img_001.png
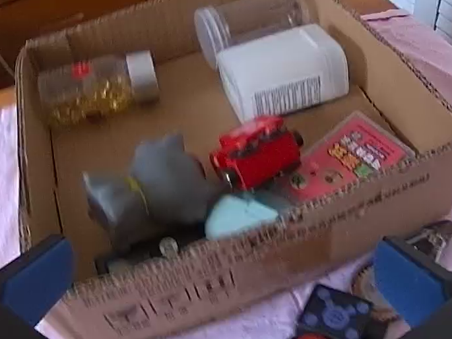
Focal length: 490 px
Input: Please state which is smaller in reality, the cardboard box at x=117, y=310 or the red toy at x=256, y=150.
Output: the red toy
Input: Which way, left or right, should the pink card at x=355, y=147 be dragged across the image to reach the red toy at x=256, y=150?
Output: left
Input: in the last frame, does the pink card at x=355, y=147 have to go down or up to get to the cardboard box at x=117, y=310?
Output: down
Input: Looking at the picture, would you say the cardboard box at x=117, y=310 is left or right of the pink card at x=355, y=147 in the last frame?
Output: left
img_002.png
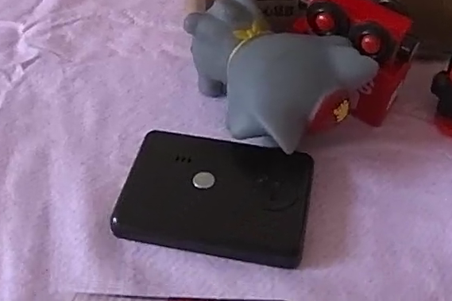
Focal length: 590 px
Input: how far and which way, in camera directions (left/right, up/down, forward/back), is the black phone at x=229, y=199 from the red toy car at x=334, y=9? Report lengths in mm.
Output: left 43 mm, down 76 mm, back 19 mm
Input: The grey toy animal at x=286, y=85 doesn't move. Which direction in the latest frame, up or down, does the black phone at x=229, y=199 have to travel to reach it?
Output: up
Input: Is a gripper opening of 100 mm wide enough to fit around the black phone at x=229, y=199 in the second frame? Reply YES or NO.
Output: YES
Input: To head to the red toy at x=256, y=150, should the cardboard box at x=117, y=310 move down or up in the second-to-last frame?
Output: up
